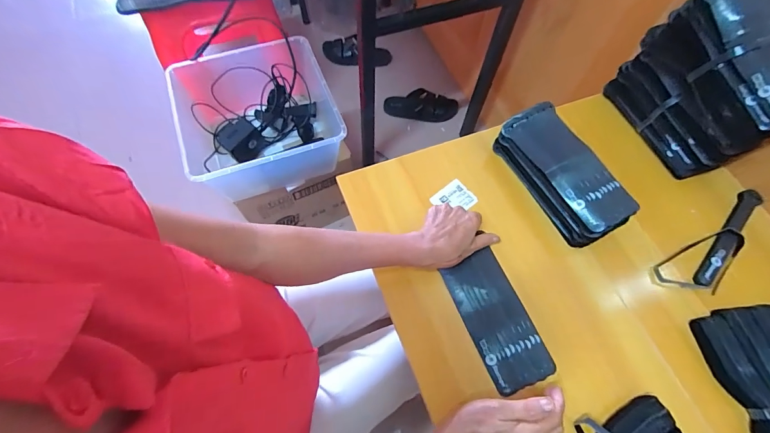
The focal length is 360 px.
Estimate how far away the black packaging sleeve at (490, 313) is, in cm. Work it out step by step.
Edges: (466, 258), (531, 386)
Real span ≈ 18.8 cm
Span in the image = √((531 − 466)² + (386 − 258)²) = 144 px
Depth = focal length × real span ÷ span in the image = 360 × 18.8 ÷ 144 = 47.0 cm
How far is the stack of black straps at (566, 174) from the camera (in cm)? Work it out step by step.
Edges: (515, 115), (609, 233)
Real span ≈ 22.0 cm
Span in the image = √((609 − 515)² + (233 − 115)²) = 151 px
Depth = focal length × real span ÷ span in the image = 360 × 22.0 ÷ 151 = 52.5 cm
